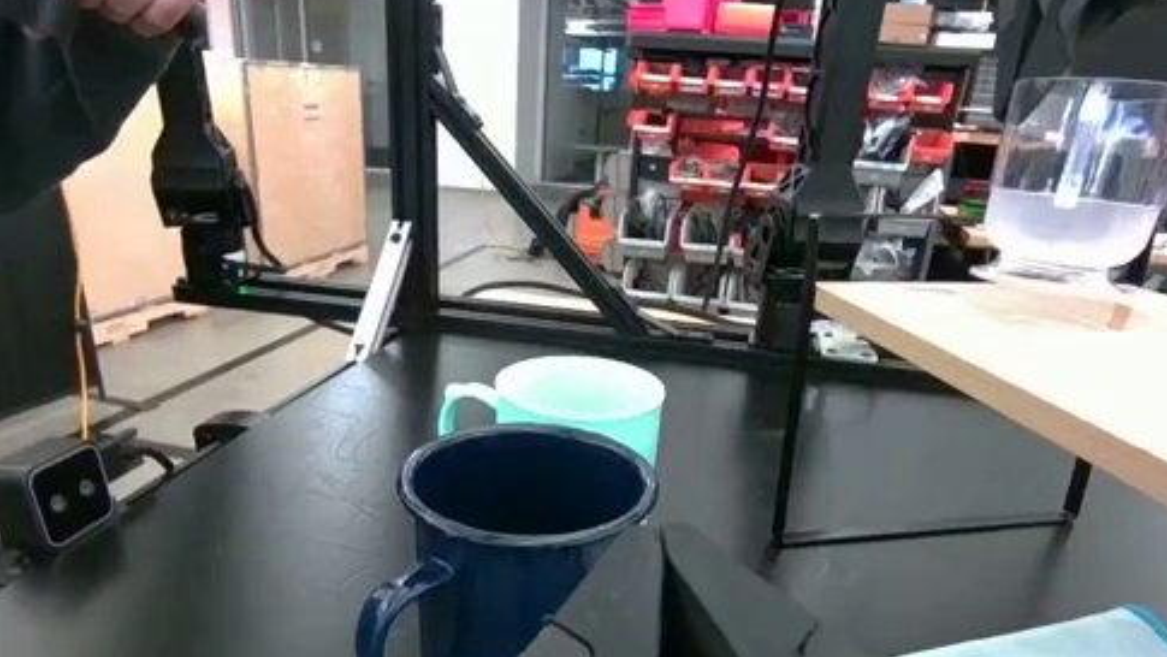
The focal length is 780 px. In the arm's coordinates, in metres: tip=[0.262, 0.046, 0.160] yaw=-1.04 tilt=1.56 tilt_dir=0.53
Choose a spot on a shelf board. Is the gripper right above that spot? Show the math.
Shelf board: at (1153, 398)
Going straight down, the gripper lands: below the image
Offset right in the image ≈ 0.181 m
Offset up in the image ≈ 0.149 m
Image right, in the arm's axes = (cos(yaw), sin(yaw)) = (cos(-1.04), sin(-1.04)) = (0.506, -0.862)
Image up, in the arm's axes = (-sin(yaw), cos(yaw)) = (0.862, 0.506)
Move = offset right × image right + offset up × image up = 0.181 × (0.506, -0.862) + 0.149 × (0.862, 0.506) = (0.220, -0.081) m
New position = tip + move = (0.262, 0.046) + (0.220, -0.081) = (0.482, -0.035) m
Length of the move = √(0.220² + (-0.081)²) = 0.234 m
Lined up (within 0.02 m)? 0.234 ≥ 0.02, so no
